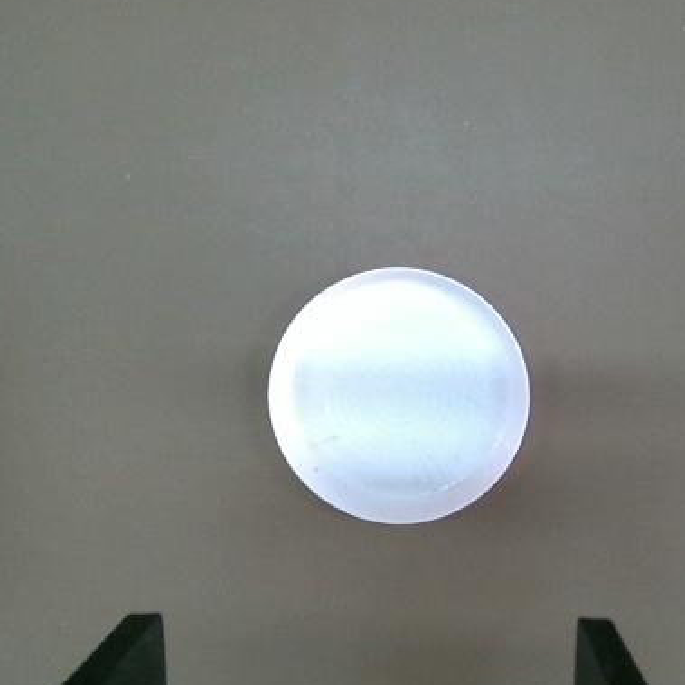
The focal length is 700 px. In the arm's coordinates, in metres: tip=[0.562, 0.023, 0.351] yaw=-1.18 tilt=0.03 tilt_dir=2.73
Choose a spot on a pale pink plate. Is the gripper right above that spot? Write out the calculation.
Pale pink plate: at (396, 393)
Where the gripper would land: (415, 396)
Offset right in the picture ≈ -0.014 m
Offset up in the picture ≈ 0.003 m
Picture right, in the arm's axes = (cos(yaw), sin(yaw)) = (cos(-1.18), sin(-1.18)) = (0.381, -0.925)
Picture up, in the arm's axes = (-sin(yaw), cos(yaw)) = (0.925, 0.381)
Move = offset right × picture right + offset up × picture up = -0.014 × (0.381, -0.925) + 0.003 × (0.925, 0.381) = (-0.003, 0.014) m
New position = tip + move = (0.562, 0.023) + (-0.003, 0.014) = (0.559, 0.037) m
Length of the move = √((-0.003)² + 0.014²) = 0.014 m
Lined up (within 0.02 m)? 0.014 < 0.02, so yes
